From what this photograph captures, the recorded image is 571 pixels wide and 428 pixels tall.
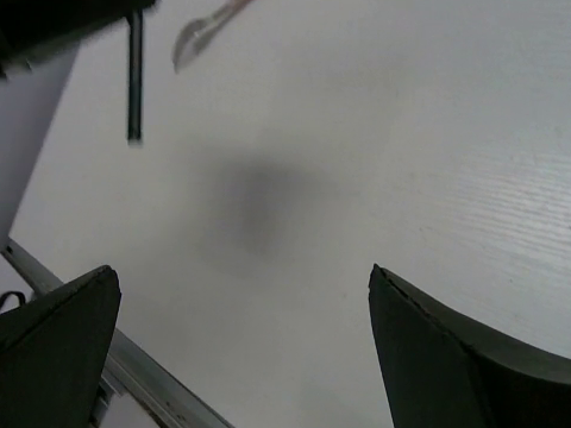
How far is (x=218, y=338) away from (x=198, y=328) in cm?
2.7

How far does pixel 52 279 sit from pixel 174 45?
33.7 centimetres

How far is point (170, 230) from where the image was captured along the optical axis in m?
0.476

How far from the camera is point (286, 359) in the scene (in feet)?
1.171

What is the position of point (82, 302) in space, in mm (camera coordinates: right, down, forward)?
(-52, 23, 116)

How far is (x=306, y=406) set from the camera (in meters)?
0.337

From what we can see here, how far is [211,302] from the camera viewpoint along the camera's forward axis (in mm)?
417

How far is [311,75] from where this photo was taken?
0.417 metres

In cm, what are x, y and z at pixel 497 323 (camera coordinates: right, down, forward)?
(12.6, 6.6, 28.0)

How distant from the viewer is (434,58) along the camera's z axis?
13.79 inches

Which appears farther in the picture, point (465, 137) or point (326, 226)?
point (326, 226)

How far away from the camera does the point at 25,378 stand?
0.087 meters

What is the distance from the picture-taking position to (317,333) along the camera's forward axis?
347 mm

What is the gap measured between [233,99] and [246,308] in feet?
0.692

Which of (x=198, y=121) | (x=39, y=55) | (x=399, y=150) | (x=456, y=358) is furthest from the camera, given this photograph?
(x=198, y=121)

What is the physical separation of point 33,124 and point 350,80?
1.860 ft

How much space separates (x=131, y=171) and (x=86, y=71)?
237 millimetres

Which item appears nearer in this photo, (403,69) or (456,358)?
(456,358)

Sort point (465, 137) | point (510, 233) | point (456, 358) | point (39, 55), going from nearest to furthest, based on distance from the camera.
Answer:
1. point (456, 358)
2. point (39, 55)
3. point (510, 233)
4. point (465, 137)

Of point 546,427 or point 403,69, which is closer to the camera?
point 546,427

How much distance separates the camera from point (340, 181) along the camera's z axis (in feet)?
1.214

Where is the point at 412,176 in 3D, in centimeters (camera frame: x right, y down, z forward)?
(9.0, -2.6, 33.6)

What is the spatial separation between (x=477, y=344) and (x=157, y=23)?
0.606 meters
